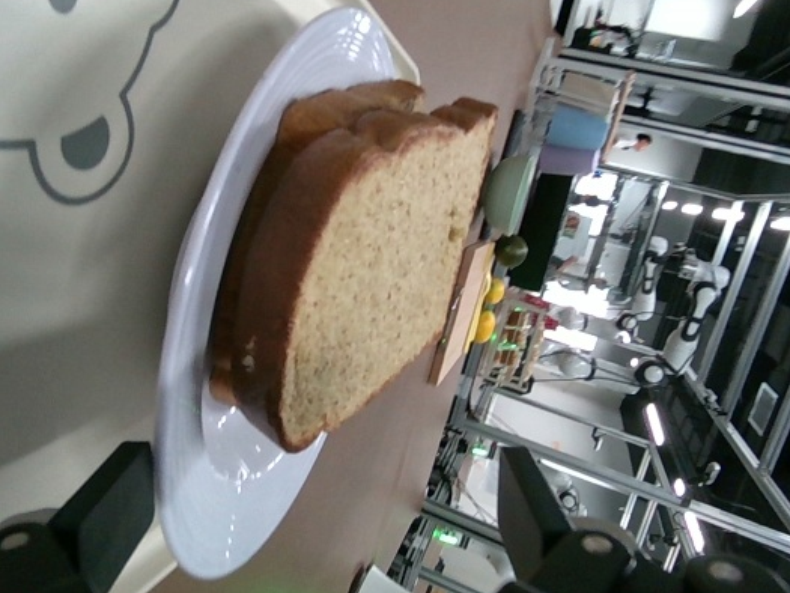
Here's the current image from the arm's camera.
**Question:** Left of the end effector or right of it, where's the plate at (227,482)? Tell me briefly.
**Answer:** Looks like left.

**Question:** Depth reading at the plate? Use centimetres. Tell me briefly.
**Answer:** Looks like 20.6 cm.

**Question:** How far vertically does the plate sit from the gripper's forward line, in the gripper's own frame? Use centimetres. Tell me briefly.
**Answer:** I'd say 2.2 cm down.

